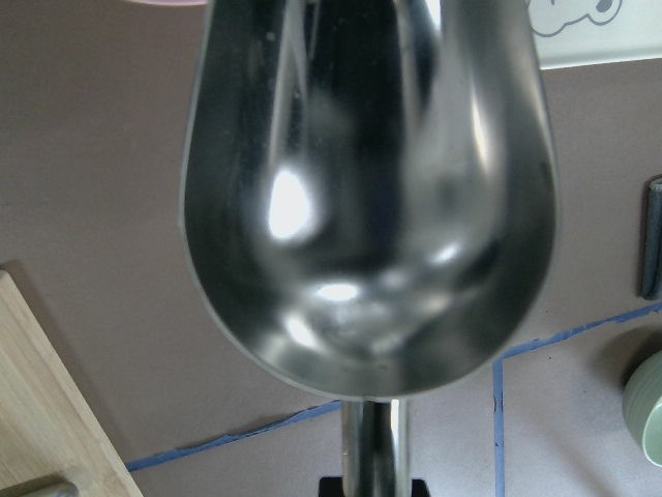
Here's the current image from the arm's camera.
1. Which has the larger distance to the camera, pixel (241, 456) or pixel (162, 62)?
pixel (241, 456)
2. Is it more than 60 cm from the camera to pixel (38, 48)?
no
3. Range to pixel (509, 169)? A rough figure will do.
13 cm
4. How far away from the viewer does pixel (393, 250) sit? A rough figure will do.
13 cm
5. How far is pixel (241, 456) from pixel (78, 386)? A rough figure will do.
15 cm
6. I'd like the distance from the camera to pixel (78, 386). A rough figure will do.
35 cm
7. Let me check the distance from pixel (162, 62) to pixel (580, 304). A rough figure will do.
41 cm
